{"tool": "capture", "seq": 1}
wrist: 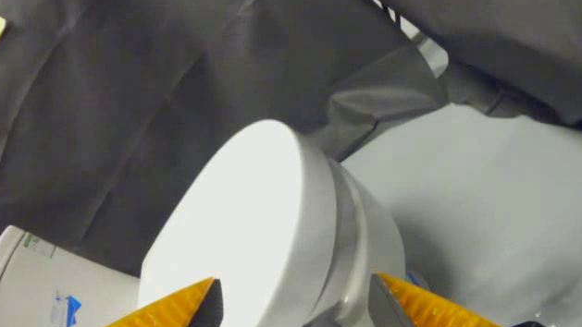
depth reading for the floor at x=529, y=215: 452 mm
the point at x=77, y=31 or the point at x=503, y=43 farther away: the point at x=77, y=31
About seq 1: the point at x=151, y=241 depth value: 1040 mm
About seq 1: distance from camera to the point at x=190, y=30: 754 mm
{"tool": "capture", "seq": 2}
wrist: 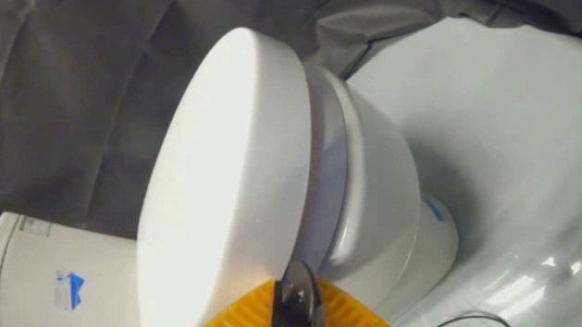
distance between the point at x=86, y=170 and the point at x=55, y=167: 120 mm
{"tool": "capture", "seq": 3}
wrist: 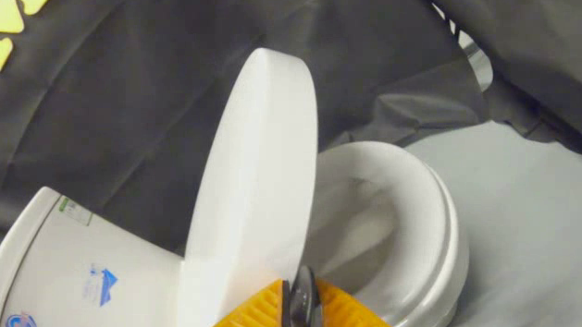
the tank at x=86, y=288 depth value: 334 mm
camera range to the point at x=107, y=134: 820 mm
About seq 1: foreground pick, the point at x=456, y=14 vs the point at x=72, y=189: the point at x=456, y=14
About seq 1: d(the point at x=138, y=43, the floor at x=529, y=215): 1100 mm
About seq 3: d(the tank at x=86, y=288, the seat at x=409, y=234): 466 mm
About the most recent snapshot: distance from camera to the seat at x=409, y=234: 299 mm
